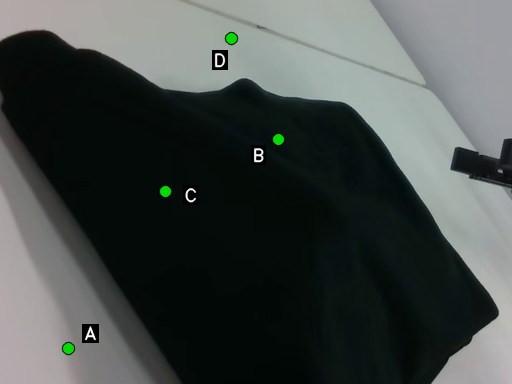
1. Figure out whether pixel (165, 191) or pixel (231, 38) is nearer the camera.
Pixel (165, 191), I think.
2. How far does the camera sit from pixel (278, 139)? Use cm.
Maybe 34.8 centimeters.
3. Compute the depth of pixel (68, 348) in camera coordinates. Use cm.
Roughly 18.4 centimeters from the viewpoint.
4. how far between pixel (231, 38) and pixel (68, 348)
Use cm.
Somewhere around 30.9 centimeters.
